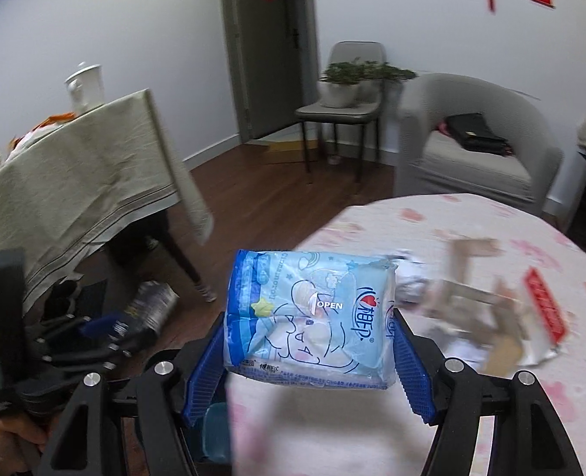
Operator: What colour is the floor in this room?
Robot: Dark brown
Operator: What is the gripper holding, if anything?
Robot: It is holding a light blue pack with cartoon pictures and the word OPEN on it.
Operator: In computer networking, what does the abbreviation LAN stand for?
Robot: Local area network
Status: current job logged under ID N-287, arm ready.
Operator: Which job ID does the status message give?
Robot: The job ID is N-287.
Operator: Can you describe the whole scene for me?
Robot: A gripper with black and blue fingers holds up a printed pack beside a table with a pale, pink-patterned cover and an assortment of items on it. Behind it are an armchair with something dark on its seat, a chair with a potted plant, and a doorway. On the left, another table is draped with a cloth, and a second gripper is partly in view.
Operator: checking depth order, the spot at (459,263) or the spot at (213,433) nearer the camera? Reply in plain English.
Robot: The spot at (459,263) is nearer the lens.
